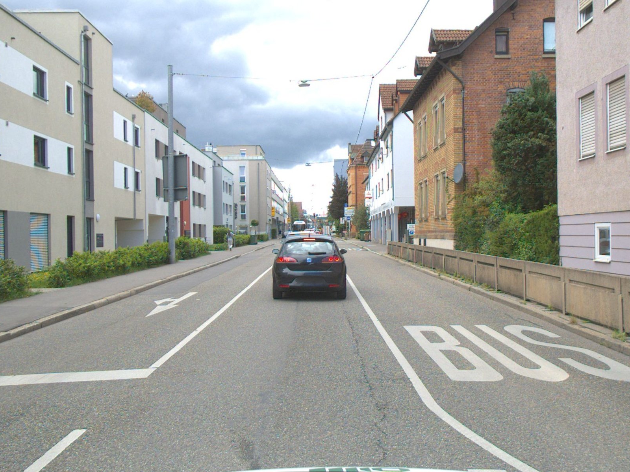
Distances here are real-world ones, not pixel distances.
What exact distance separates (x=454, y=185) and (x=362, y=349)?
811 inches

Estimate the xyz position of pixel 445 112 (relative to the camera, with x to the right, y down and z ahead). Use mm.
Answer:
(6211, -5620, 30231)

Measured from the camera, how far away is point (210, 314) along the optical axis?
40.5 ft

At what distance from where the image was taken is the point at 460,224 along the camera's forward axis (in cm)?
2657

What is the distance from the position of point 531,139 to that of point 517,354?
1390 cm

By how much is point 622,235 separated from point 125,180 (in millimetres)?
33031

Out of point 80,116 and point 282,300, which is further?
point 80,116

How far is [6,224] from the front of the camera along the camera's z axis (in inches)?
978

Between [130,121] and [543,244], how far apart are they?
102 ft

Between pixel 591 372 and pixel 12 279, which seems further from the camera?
pixel 12 279

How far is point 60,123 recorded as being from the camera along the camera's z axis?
29.9 metres

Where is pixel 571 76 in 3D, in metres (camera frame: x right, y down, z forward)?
(6.13, -3.65, 15.09)

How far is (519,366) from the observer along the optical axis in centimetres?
745

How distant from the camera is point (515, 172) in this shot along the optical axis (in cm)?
2414

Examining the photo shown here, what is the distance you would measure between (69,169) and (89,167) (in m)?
3.12

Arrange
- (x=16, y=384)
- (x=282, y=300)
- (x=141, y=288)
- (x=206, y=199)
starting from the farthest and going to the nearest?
(x=206, y=199) > (x=141, y=288) > (x=282, y=300) > (x=16, y=384)

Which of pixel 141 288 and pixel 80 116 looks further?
pixel 80 116

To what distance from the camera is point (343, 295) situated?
14.3 metres

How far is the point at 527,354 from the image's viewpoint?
8144mm

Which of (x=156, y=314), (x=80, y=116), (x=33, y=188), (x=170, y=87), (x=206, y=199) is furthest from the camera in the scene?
(x=206, y=199)

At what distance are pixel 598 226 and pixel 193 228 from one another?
50894 mm

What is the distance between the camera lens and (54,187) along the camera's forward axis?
29079mm

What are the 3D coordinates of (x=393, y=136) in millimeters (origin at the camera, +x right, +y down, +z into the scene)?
(6097, -7409, 49358)
